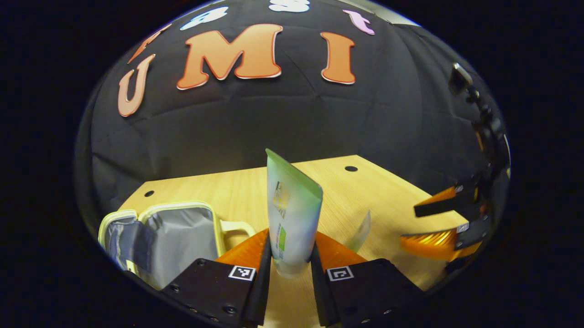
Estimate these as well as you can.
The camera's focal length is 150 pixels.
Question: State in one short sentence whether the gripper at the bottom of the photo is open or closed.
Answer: The gripper is closed on a tube.

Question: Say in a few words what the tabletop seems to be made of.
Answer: Light-coloured wood

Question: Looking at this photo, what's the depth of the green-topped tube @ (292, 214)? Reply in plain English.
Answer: The range from the camera to the green-topped tube @ (292, 214) is 8.1 centimetres.

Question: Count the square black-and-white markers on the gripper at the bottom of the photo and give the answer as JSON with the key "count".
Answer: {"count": 2}

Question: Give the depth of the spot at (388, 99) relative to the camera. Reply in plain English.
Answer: The estimated depth of the spot at (388, 99) from the camera is 55.3 centimetres.

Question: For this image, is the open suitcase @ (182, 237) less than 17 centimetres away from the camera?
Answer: No

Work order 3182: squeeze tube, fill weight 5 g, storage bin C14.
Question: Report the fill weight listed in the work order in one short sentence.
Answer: The listed fill weight is 5 g.

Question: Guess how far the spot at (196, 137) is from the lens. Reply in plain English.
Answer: The distance from the camera to the spot at (196, 137) is 47.1 centimetres.

